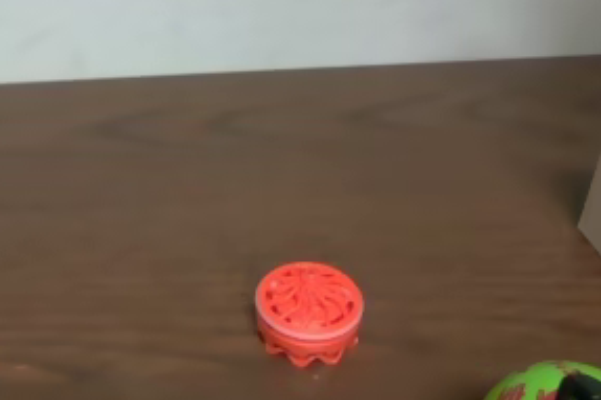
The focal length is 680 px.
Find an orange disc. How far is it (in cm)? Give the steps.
Pixel: (310, 308)
Opposite edges: (256, 315), (363, 315)
Span in the image = 363 - 256 = 107 px
Actual span ≈ 5.1 cm
Distance = focal length * actual span / span in the image = 680 * 5.1 / 107 = 32.4 cm
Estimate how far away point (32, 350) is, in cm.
33.7
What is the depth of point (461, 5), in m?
0.608
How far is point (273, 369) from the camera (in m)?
0.324
